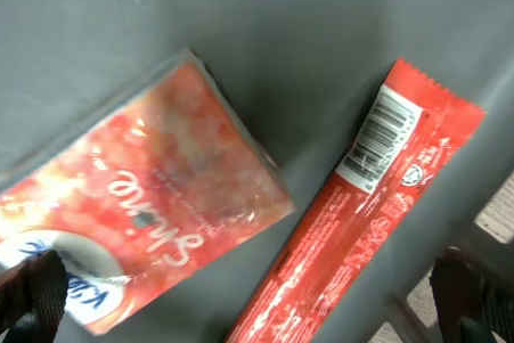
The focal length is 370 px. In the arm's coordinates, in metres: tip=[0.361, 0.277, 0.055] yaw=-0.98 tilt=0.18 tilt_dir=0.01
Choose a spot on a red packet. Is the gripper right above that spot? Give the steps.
Red packet: pixel (422, 121)
Going straight down, the gripper lands at: (243, 238)
Gap right in the picture ≈ 0.057 m
Gap up in the picture ≈ 0.031 m
Picture right, in the arm's axes = (cos(yaw), sin(yaw)) = (cos(-0.98), sin(-0.98)) = (0.557, -0.830)
Picture up, in the arm's axes = (-sin(yaw), cos(yaw)) = (0.830, 0.557)
Move = gap right * picture right + gap up * picture up = 0.057 * (0.557, -0.830) + 0.031 * (0.830, 0.557) = (0.057, -0.030) m
Goal = tip + move = (0.361, 0.277) + (0.057, -0.030) = (0.418, 0.247) m
Distance to move = sqrt(0.057^2 + (-0.030)^2) = 0.064 m
Lined up (within 0.02 m)? 0.064 >= 0.02, so no
